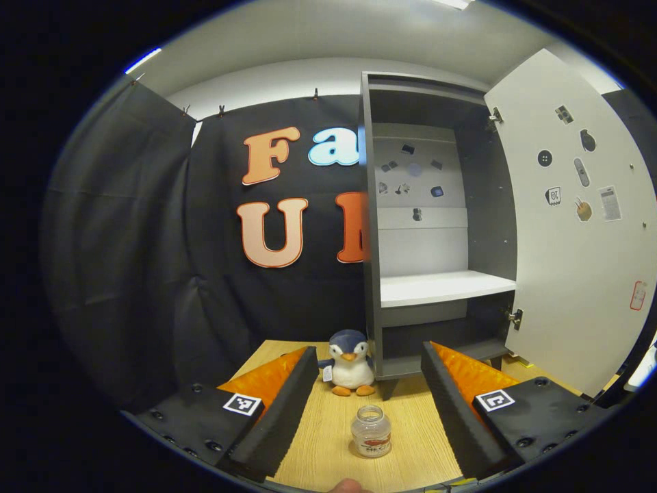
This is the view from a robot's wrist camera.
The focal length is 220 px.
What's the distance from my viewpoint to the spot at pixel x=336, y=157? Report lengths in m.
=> 0.895 m, roughly.
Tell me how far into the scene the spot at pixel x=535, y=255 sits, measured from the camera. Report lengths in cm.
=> Its depth is about 30.1 cm.
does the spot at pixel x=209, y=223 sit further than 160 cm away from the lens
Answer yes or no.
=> no
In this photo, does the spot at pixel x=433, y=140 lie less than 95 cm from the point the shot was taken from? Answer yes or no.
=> yes
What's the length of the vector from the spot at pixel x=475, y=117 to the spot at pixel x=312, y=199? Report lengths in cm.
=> Approximately 71.9 cm.
